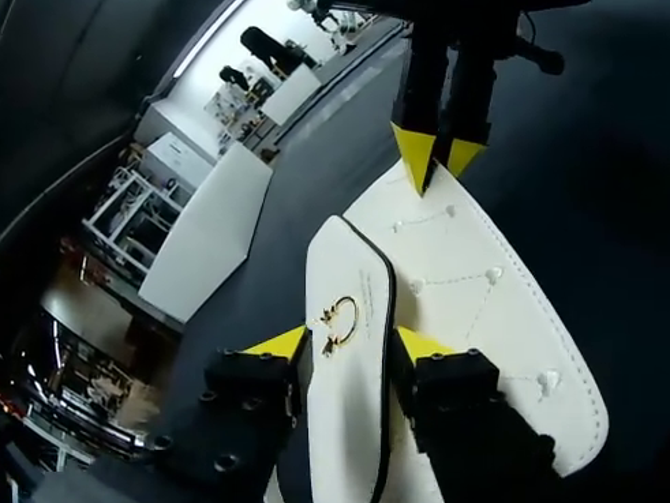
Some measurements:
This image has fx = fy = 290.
Q: Tell me: the spot at x=360, y=273 or the white stitched leather bag located at x=487, y=300, which is nearer the camera? Reply in plain English.
A: The white stitched leather bag located at x=487, y=300 sits closer.
Q: Which one is closer up, the spot at x=535, y=30 or the spot at x=134, y=161? Reply in plain English.
A: The spot at x=535, y=30 is nearer.
Q: checking depth order, the spot at x=319, y=141 or the spot at x=199, y=130 nearer the camera? Reply in plain English.
A: Looks like the spot at x=319, y=141.
